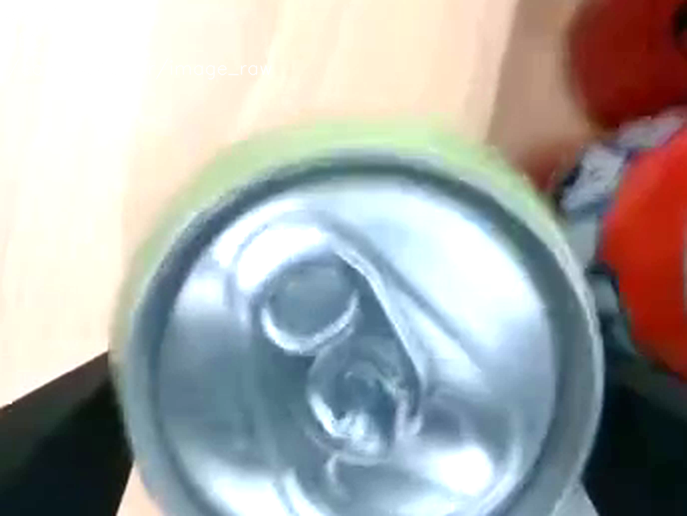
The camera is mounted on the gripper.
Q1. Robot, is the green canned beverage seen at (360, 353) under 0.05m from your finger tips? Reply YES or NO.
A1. YES

